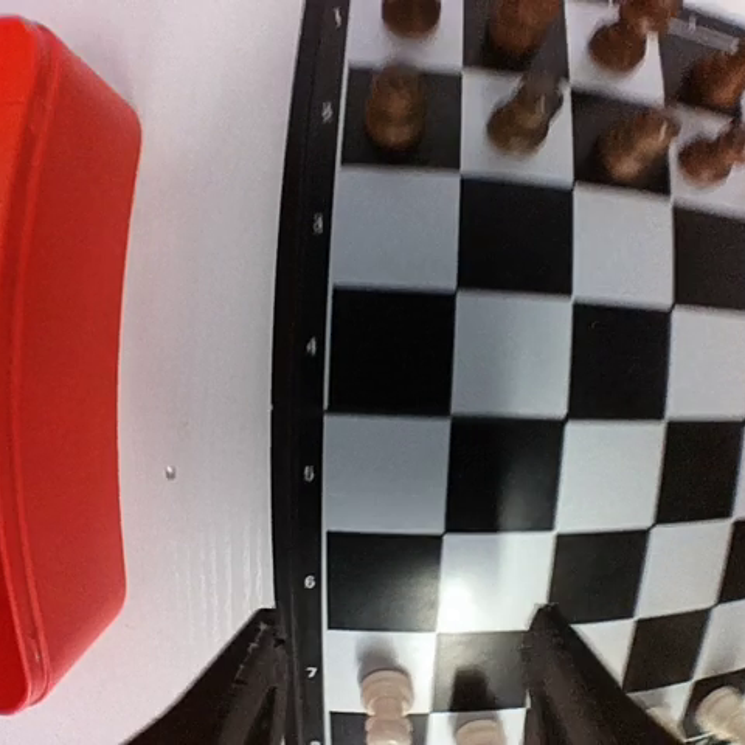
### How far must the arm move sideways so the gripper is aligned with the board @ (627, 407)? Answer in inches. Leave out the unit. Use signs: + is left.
-2.4

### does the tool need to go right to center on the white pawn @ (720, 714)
yes

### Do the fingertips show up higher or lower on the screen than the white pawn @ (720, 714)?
higher

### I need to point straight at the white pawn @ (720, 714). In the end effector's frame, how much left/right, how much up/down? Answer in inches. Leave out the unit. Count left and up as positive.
[-4.4, -3.3]

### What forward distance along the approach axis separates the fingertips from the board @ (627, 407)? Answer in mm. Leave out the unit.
59

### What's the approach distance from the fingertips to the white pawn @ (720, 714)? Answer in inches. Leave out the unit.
0.3

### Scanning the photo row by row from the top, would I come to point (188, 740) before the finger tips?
no

